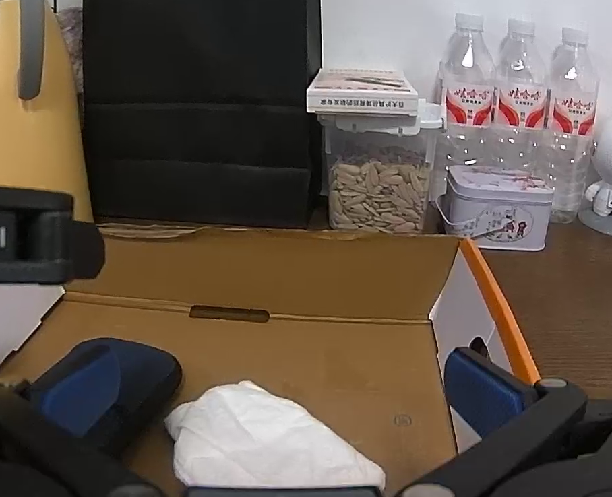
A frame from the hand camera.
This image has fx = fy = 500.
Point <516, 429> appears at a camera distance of 7.4 cm.
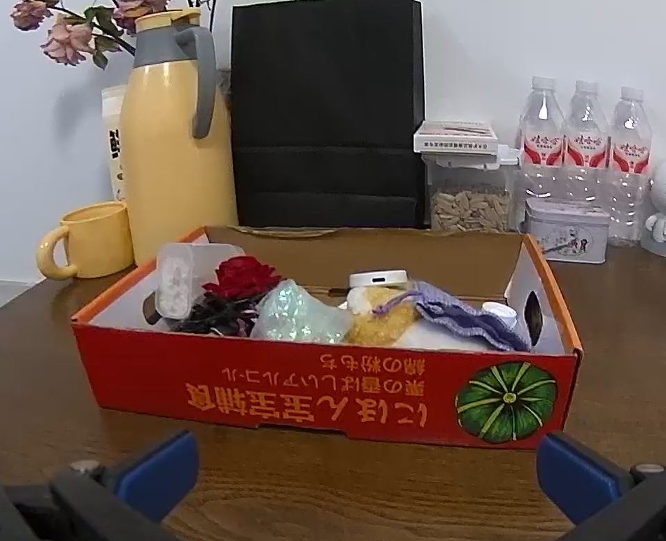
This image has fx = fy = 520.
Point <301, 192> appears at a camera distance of 69.4 cm.
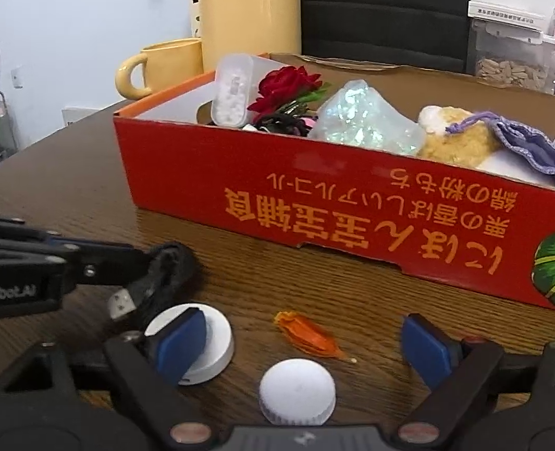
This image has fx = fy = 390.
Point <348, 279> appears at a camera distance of 20.2 cm.
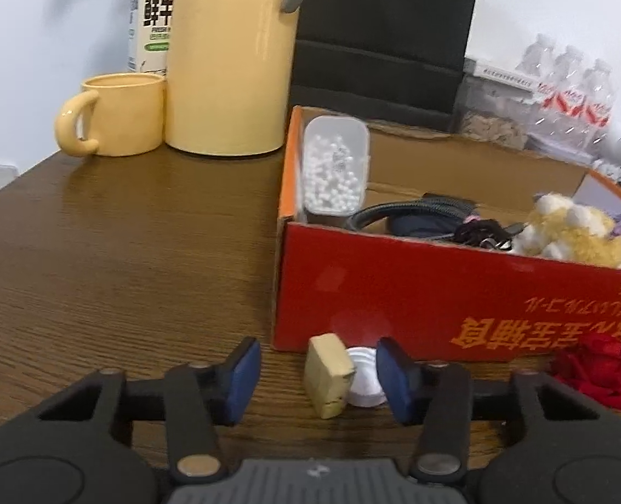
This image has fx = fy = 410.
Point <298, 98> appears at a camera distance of 52.2 cm.
